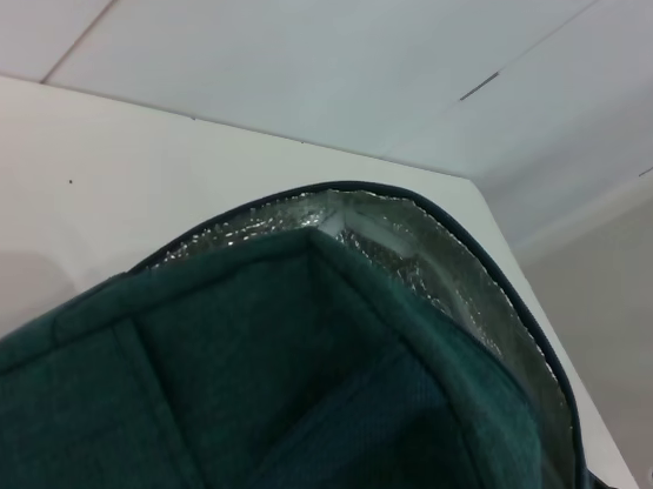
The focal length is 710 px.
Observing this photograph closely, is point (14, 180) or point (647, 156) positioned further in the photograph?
point (647, 156)

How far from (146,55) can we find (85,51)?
0.039m

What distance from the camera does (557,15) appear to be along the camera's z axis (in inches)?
23.59

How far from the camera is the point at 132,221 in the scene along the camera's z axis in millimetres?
435

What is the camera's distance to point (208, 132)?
0.540m

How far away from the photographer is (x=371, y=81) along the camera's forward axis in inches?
22.99

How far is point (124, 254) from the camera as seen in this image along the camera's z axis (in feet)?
1.367

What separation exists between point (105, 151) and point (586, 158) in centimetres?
77.9

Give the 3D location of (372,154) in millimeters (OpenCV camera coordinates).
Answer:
(47, -92, 730)

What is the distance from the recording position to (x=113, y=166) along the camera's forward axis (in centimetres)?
44.5

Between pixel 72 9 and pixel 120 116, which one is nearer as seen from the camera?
pixel 72 9

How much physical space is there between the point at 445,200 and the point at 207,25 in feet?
1.501

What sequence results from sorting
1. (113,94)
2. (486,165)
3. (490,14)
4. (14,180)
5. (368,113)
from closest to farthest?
(14,180)
(113,94)
(490,14)
(368,113)
(486,165)

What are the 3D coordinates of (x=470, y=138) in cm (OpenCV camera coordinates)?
(15.9, -11.8, 79.1)

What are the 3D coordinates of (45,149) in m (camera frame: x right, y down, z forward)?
(-0.159, -0.054, 0.410)

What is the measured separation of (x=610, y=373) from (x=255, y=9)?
4.359ft

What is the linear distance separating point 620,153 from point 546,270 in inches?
21.25

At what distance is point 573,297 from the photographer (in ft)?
5.099

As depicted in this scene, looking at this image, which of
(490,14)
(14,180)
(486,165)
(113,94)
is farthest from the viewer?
(486,165)

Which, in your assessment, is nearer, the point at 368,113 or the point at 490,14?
the point at 490,14

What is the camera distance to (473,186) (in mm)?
934

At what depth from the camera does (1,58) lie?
1.308 ft

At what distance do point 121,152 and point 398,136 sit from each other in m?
0.330
